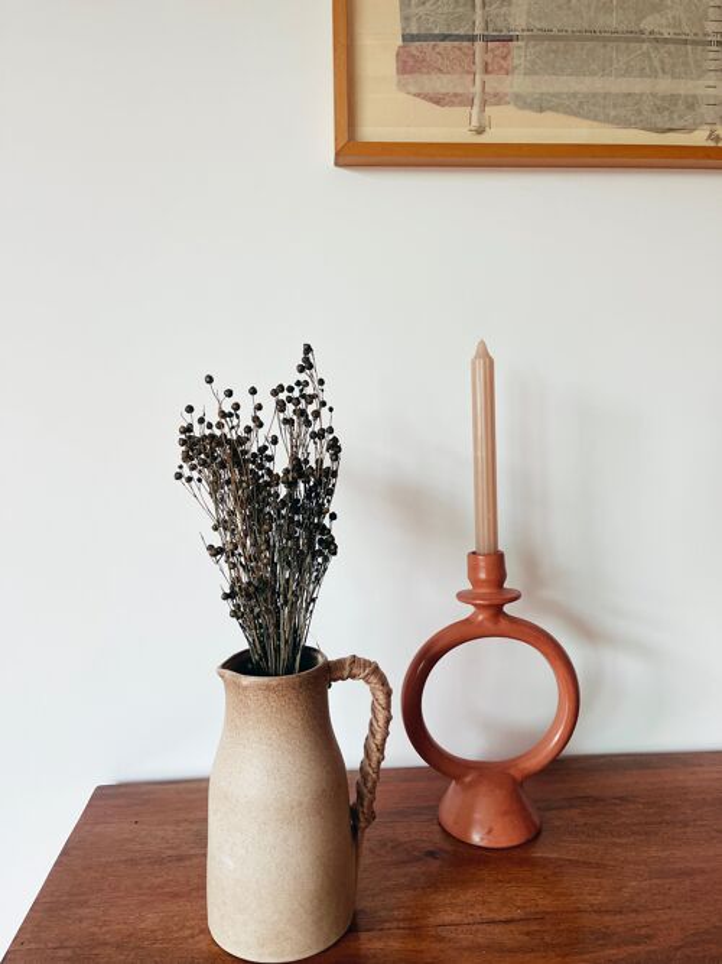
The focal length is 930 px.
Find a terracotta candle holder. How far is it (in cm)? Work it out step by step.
Position in the image: (480, 781)
Opposite edges: (491, 552), (494, 847)
Span in pixels = √((494 - 491)² + (847 - 552)²) = 295 px
Physical span ≈ 25.2 cm
Depth = focal length × physical span / span in pixels = 930 × 25.2 / 295 = 79.4 cm
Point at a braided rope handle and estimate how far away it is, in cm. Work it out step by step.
Position in the image: (373, 734)
Opposite edges: (366, 659), (370, 825)
Span in pixels = √((370 - 366)² + (825 - 659)²) = 166 px
Physical span ≈ 12.6 cm
Depth = focal length × physical span / span in pixels = 930 × 12.6 / 166 = 70.6 cm
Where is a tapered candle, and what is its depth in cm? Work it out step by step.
Position in the image: (484, 450)
Opposite edges: (481, 341), (487, 552)
Span in pixels = √((487 - 481)² + (552 - 341)²) = 211 px
Physical span ≈ 17.8 cm
Depth = focal length × physical span / span in pixels = 930 × 17.8 / 211 = 78.5 cm
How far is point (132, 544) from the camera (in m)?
0.892
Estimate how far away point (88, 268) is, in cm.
87.6
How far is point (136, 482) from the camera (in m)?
0.890
